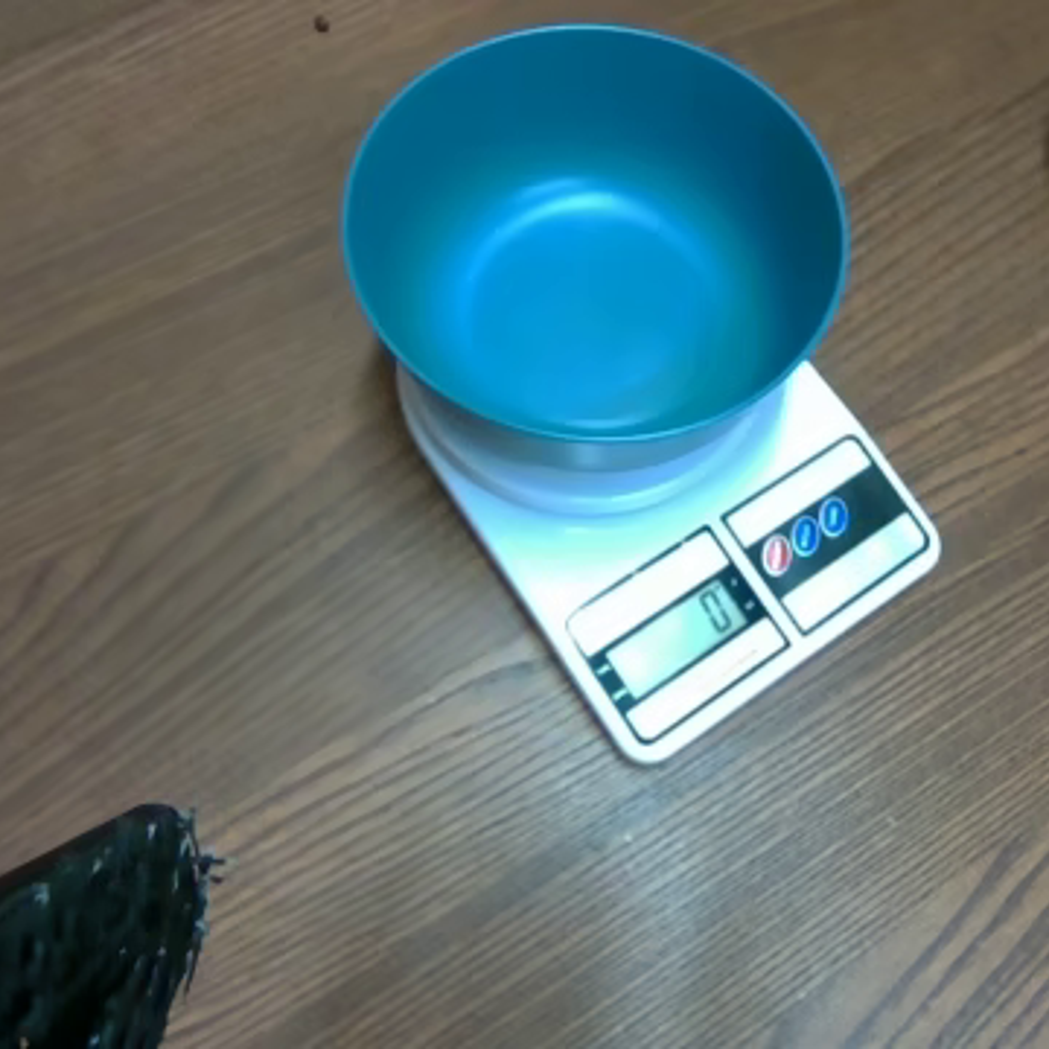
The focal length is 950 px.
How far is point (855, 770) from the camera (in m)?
0.356
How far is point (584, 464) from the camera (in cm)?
31.5
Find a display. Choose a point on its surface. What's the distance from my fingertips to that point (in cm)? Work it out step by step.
Where the fingertips would meet: at (654, 861), depth ≈ 9.5 cm
Display: at (700, 622), depth ≈ 35.2 cm
Ahead = object depth − fingertip depth = 35.2 − 9.5 = 25.7 cm
Right of the fingertips ≈ 1.5 cm
Down from the fingertips ≈ 0.2 cm
Total distance = √(ahead² + right² + down²) = √(25.7² + 1.5² + 0.2²) = 25.7 cm
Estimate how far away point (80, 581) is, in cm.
35.4
